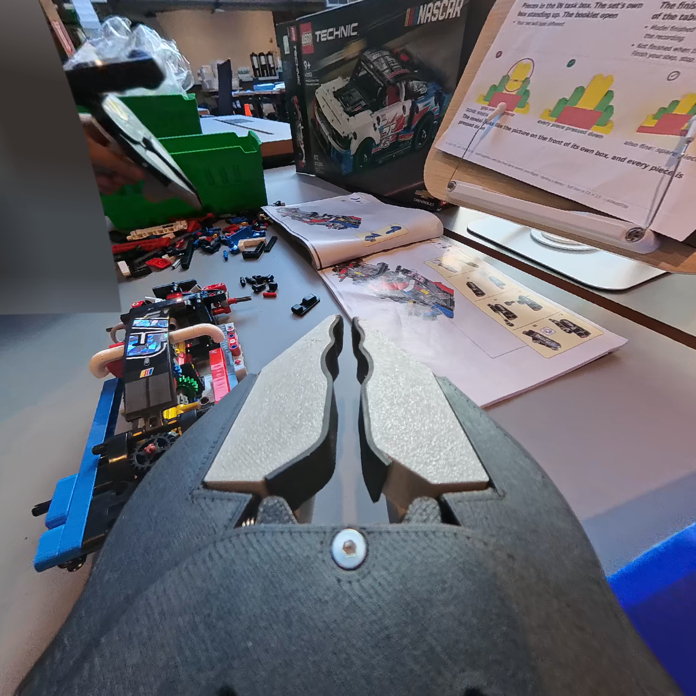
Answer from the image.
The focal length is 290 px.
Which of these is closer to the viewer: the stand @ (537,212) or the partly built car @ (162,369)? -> The partly built car.
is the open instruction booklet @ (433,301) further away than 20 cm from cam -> Yep.
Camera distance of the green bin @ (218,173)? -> 50 cm.
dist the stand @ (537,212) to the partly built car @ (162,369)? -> 35 cm.
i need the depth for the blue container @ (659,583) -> 7 cm.
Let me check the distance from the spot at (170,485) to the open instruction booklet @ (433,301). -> 28 cm.
